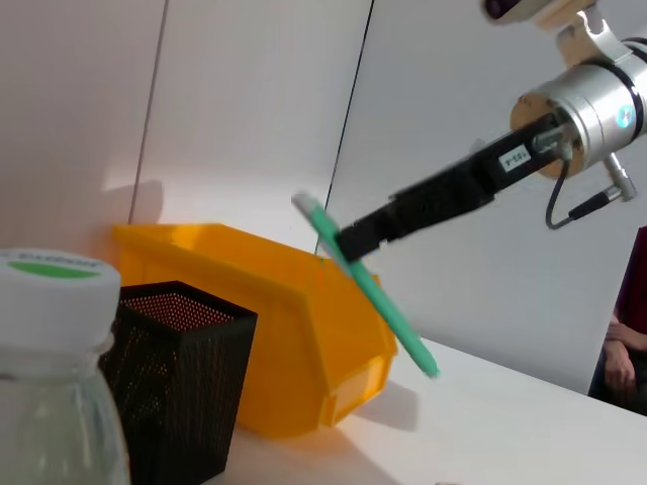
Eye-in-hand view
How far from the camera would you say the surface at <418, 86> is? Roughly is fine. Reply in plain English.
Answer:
Somewhere near 84 centimeters.
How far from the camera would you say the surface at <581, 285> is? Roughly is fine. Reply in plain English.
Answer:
Somewhere near 77 centimeters.
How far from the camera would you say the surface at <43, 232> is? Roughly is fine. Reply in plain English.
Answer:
Somewhere near 46 centimeters.
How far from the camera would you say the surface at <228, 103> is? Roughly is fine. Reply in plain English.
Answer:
Somewhere near 62 centimeters.
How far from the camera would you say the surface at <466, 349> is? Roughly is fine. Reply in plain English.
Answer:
Somewhere near 83 centimeters.
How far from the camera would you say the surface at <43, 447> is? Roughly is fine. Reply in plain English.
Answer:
Somewhere near 15 centimeters.
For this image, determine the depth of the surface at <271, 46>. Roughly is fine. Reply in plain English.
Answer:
Roughly 66 centimeters.
